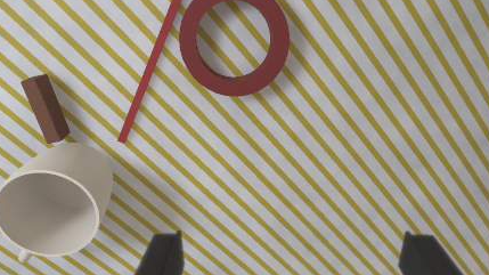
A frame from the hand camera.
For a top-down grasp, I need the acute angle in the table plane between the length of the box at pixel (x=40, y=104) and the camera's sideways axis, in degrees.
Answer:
79
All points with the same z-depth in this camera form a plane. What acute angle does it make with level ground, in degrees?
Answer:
20
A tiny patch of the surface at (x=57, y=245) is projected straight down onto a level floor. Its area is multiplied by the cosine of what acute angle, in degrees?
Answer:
90
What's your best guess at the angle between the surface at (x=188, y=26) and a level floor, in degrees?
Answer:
0
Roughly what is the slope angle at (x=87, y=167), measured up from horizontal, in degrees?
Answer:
88
